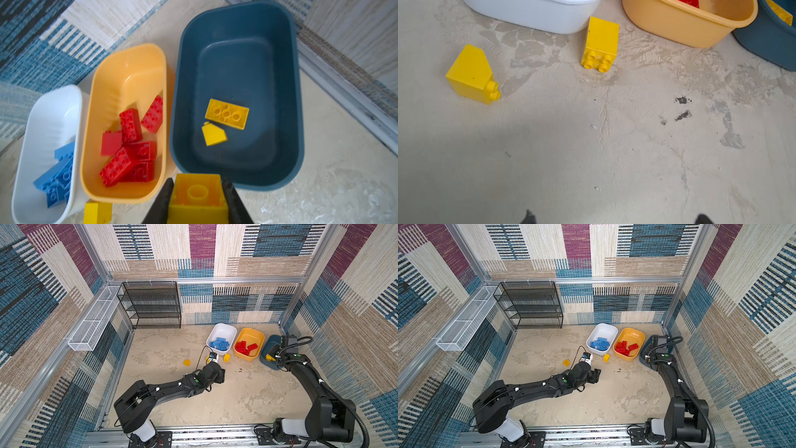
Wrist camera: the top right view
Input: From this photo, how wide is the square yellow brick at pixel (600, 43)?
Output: 3 cm
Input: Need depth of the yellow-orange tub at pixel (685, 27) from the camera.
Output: 27 cm
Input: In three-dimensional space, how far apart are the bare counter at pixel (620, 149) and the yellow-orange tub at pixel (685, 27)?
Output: 15 cm
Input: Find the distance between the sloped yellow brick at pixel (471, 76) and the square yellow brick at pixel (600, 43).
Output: 11 cm
